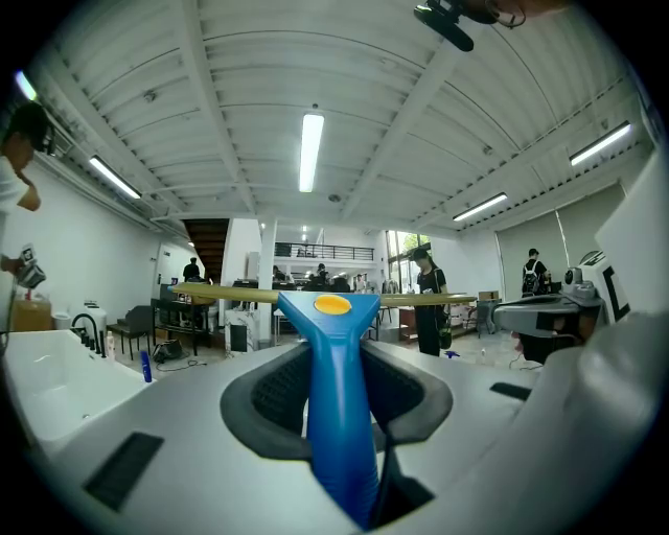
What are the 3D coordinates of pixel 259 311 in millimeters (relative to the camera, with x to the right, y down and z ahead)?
(-1429, 915, 2833)

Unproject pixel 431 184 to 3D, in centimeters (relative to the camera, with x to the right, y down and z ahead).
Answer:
(178.7, -147.9, 248.2)

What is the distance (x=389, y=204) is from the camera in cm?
328.9

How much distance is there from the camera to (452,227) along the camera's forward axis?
4138 millimetres

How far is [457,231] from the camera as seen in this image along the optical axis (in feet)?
14.271

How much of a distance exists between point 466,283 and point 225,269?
645.9 cm

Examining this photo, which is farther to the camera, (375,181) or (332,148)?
(375,181)

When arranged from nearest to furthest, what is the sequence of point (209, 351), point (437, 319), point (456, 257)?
point (437, 319), point (209, 351), point (456, 257)

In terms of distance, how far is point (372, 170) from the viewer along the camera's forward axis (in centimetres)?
203.9

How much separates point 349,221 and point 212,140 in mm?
3053

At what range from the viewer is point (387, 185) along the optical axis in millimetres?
2653

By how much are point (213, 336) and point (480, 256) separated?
22.468ft

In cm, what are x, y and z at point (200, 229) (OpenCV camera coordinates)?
(-352.0, -92.8, 341.1)

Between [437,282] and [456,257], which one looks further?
[456,257]

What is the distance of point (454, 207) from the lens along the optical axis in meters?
3.017

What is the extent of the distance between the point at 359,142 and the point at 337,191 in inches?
46.18

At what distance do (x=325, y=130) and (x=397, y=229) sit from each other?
310.9 cm

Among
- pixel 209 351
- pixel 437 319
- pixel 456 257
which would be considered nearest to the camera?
pixel 437 319

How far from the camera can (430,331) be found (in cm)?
170.5

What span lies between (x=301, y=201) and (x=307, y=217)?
1.336 ft

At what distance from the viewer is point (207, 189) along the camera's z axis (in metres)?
2.462

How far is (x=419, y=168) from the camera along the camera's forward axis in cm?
214.3
